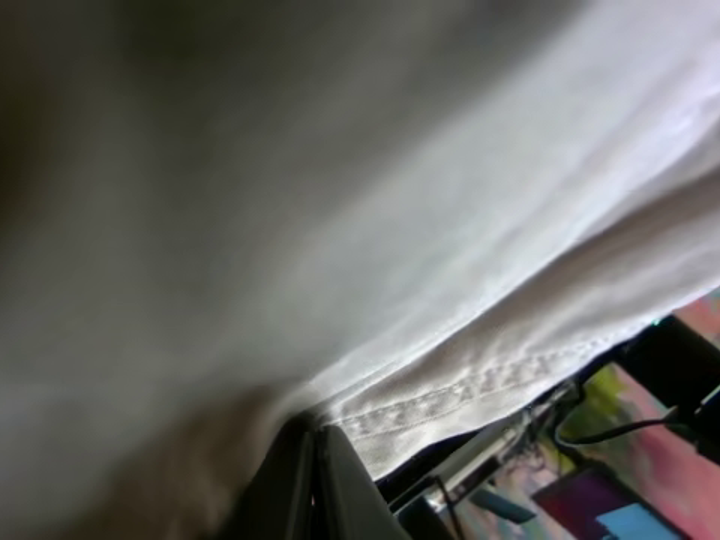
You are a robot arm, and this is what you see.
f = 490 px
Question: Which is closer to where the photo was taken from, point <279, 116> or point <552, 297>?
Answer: It looks like point <279, 116> is nearer.

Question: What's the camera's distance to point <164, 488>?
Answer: Maybe 9.6 cm.

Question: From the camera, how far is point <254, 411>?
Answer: Somewhere near 10.1 cm.

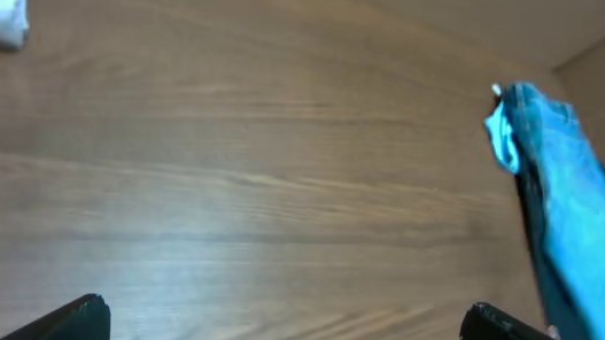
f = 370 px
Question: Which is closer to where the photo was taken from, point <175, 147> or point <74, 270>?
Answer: It looks like point <74, 270> is nearer.

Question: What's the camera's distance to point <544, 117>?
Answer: Maybe 72.7 cm.

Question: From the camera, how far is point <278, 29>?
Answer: Somewhere near 55.7 cm.

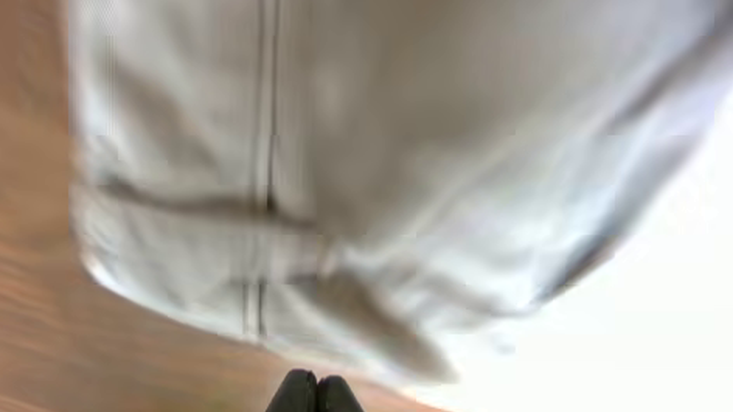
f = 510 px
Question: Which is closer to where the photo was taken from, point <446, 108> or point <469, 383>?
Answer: It looks like point <446, 108> is nearer.

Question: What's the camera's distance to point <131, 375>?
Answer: Maybe 19.0 cm.

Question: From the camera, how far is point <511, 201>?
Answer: Somewhere near 13.1 cm.

